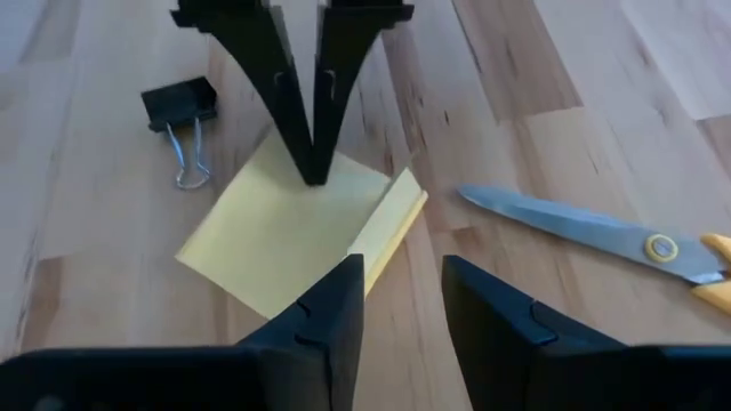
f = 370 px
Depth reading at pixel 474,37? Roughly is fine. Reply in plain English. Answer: The camera is separated from pixel 474,37 by 8 inches.
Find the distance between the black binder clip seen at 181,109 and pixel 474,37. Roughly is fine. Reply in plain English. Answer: The black binder clip seen at 181,109 and pixel 474,37 are 6 inches apart.
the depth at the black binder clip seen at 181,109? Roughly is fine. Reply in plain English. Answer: The distance between the lens and the black binder clip seen at 181,109 is 7 inches.
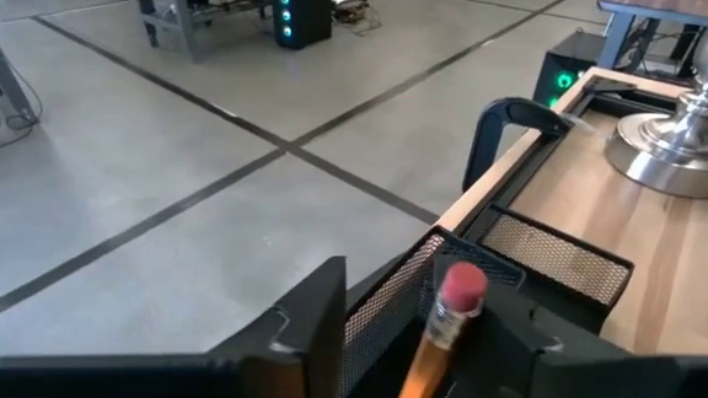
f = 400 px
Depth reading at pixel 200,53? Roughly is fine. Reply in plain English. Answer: The camera is separated from pixel 200,53 by 124 inches.
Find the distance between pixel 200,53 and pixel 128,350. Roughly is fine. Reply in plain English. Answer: Pixel 200,53 and pixel 128,350 are 102 inches apart.
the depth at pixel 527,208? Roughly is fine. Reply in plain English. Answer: The distance between the lens and pixel 527,208 is 15 inches.
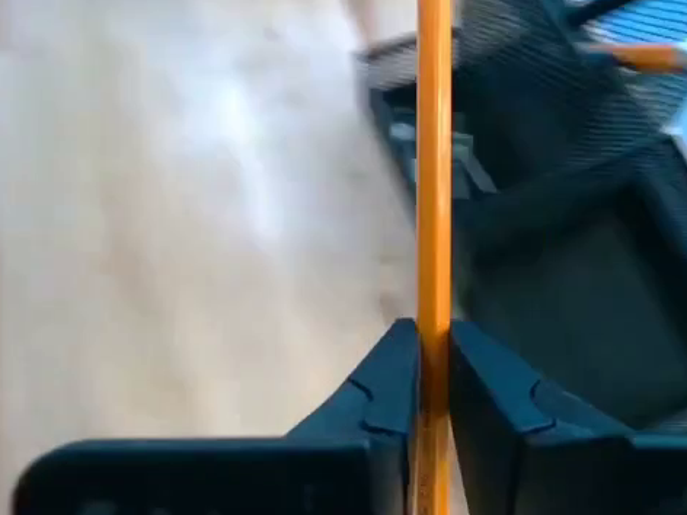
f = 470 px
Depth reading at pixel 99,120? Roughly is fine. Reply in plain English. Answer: The camera is separated from pixel 99,120 by 11 inches.
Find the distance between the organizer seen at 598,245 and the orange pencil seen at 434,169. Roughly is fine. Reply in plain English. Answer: The organizer seen at 598,245 and the orange pencil seen at 434,169 are 6 inches apart.
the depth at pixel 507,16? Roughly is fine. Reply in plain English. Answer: The distance between the lens and pixel 507,16 is 9 inches.
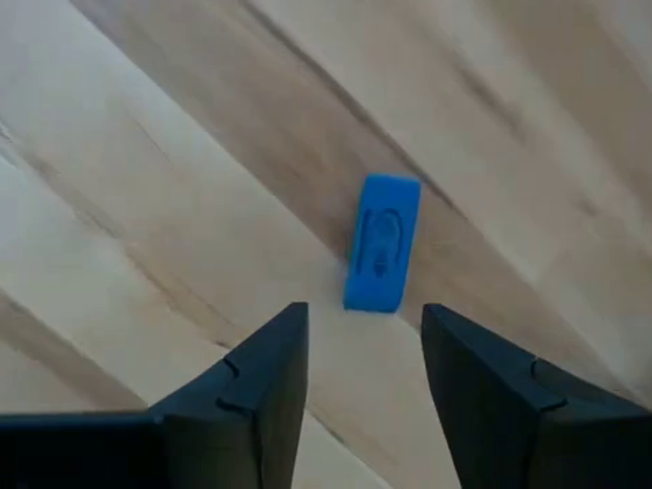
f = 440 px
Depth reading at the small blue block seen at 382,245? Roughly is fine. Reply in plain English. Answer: The camera is separated from the small blue block seen at 382,245 by 6 inches.
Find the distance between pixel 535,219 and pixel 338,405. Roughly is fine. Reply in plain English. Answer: Pixel 535,219 and pixel 338,405 are 4 inches apart.
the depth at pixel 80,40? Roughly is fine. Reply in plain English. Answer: The distance between the lens and pixel 80,40 is 6 inches.
